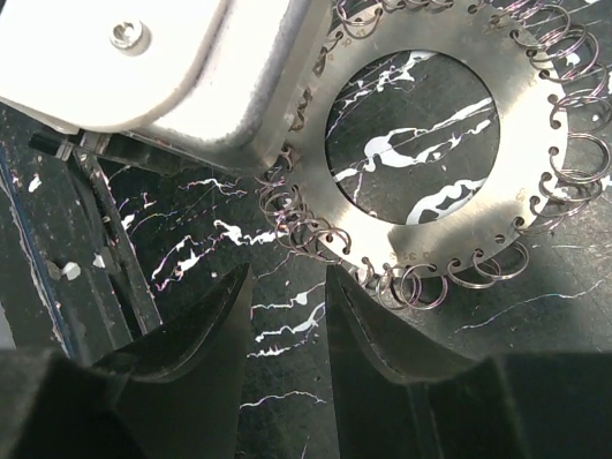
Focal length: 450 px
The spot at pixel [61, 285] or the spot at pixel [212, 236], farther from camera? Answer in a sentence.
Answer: The spot at pixel [61, 285] is the more distant one.
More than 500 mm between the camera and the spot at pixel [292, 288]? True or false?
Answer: False.
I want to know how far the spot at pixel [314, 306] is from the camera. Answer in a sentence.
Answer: It's 255 mm away.
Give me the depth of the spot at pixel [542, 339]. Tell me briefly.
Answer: Estimated at 211 mm.
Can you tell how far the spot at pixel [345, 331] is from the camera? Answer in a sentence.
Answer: The camera is 98 mm from the spot at pixel [345, 331].
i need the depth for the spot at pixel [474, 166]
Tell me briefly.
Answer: Looks like 217 mm.
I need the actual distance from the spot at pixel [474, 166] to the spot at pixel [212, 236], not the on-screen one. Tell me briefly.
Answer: approx 155 mm
